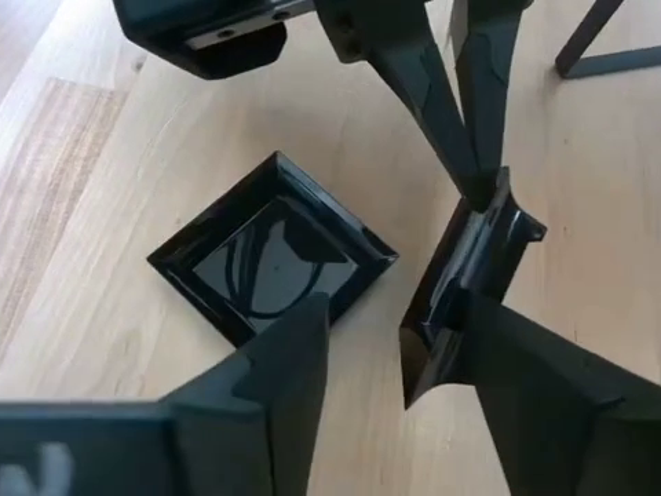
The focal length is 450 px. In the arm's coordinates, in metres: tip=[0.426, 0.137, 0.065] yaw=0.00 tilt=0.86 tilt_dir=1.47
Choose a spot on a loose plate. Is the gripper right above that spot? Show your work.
Loose plate: at (271, 262)
Spot straight below the gripper: (364, 378)
Error right in the image: about -0.036 m
Error up in the image: about 0.040 m
Image right, in the arm's axes = (cos(yaw), sin(yaw)) = (cos(0.00), sin(0.00)) = (1.000, 0.000)
Image up, in the arm's axes = (-sin(yaw), cos(yaw)) = (0.000, 1.000)
Move = error right * image right + error up * image up = -0.036 * (1.000, 0.000) + 0.040 * (0.000, 1.000) = (-0.036, 0.040) m
New position = tip + move = (0.426, 0.137) + (-0.036, 0.040) = (0.390, 0.177) m
Distance to move = sqrt((-0.036)^2 + 0.040^2) = 0.054 m
Lined up (within 0.02 m)? 0.054 >= 0.02, so no
